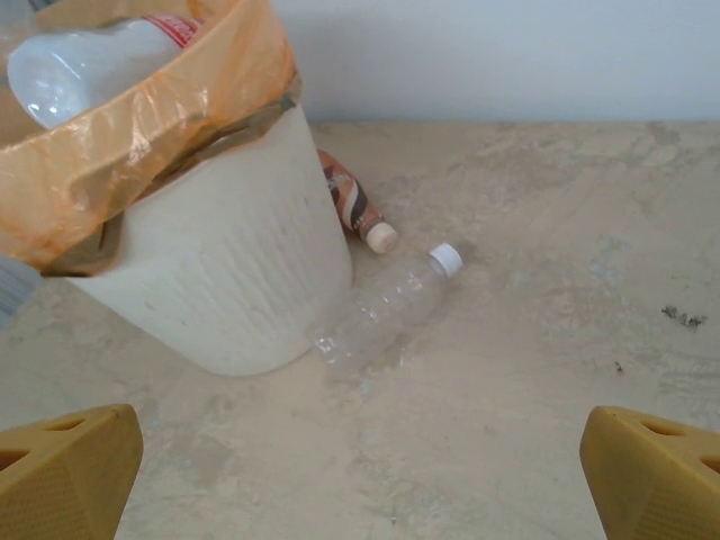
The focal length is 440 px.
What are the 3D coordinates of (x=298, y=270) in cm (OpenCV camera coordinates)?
(-5.0, 0.3, 37.7)

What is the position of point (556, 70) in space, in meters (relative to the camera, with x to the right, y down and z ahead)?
(0.239, -0.237, 0.528)

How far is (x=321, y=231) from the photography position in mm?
392

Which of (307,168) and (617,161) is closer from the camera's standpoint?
(307,168)

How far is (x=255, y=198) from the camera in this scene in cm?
30.6

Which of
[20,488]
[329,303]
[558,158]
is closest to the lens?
[20,488]

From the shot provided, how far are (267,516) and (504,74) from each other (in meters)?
0.555

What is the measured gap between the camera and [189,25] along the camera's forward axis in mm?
306

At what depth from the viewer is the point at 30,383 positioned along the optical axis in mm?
530

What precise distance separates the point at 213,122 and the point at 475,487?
0.316m

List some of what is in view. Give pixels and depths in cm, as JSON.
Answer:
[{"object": "brown bottle", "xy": [352, 208], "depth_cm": 50.5}]

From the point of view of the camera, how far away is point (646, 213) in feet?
1.461

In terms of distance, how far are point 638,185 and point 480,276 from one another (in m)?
0.200

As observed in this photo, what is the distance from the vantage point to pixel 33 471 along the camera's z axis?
6.5 centimetres

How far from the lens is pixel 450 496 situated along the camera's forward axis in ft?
1.113

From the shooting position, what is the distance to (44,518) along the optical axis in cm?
6.8

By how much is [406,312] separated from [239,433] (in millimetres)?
196

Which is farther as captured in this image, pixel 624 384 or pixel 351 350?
pixel 351 350
